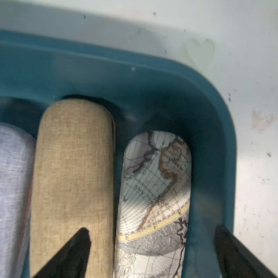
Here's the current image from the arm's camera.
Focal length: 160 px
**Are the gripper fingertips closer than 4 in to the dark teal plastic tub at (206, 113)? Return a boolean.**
true

